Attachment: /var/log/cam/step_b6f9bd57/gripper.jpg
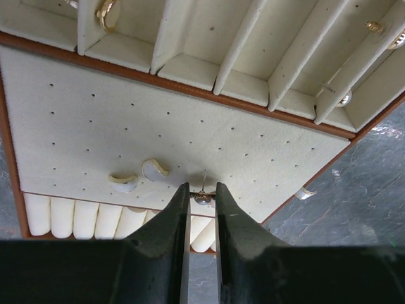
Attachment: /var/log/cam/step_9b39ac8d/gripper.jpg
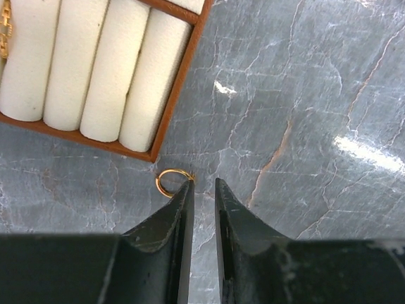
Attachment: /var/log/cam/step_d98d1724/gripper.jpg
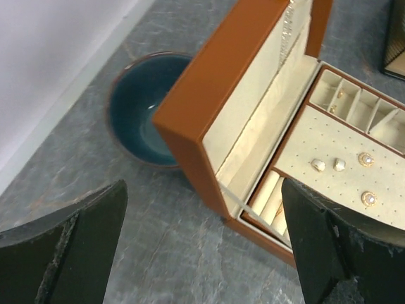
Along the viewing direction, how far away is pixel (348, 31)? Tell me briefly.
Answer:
43.1 cm, roughly.
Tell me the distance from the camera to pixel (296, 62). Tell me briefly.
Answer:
Maybe 32.0 cm.
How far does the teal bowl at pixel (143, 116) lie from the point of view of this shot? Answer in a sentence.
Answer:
I'd estimate 34.9 cm.
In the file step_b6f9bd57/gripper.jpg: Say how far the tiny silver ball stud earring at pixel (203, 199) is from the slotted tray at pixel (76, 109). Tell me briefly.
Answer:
~7.9 cm
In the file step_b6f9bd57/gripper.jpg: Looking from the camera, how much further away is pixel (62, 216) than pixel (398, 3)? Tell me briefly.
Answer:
Roughly 7.8 cm farther from the camera.
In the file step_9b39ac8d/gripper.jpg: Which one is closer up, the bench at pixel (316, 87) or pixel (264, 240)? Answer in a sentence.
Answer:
Pretty sure it's pixel (264, 240).
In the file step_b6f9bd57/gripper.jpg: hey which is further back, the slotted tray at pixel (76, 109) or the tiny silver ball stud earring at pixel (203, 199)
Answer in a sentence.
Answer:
The tiny silver ball stud earring lies farther out.
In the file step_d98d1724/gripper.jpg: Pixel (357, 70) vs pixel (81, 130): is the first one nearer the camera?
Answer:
No
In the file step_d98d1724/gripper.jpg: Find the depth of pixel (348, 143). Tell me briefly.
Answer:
Maybe 30.4 cm.
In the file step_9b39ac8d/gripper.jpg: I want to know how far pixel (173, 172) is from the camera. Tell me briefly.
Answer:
Close to 15.4 cm.
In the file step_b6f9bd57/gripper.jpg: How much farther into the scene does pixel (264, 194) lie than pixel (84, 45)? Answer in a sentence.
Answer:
My estimate is 7.4 cm.
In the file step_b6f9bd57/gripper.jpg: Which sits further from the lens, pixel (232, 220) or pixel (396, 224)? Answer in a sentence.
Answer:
Pixel (396, 224) lies farther out.
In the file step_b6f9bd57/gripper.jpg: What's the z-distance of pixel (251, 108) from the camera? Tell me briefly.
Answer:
Around 11.3 cm.
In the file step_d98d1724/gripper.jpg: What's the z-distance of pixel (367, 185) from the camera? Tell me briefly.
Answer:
Roughly 29.0 cm from the viewpoint.
